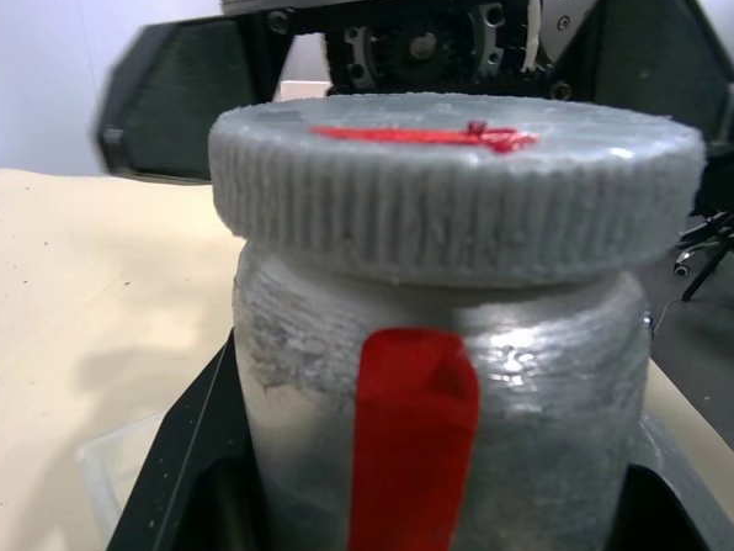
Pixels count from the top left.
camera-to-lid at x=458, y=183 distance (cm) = 5
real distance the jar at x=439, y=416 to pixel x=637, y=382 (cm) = 3
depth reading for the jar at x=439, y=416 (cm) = 6
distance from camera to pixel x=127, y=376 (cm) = 32
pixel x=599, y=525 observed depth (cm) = 6
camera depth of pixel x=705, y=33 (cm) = 7
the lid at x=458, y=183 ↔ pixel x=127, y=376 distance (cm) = 33
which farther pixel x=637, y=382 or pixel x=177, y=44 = pixel x=177, y=44
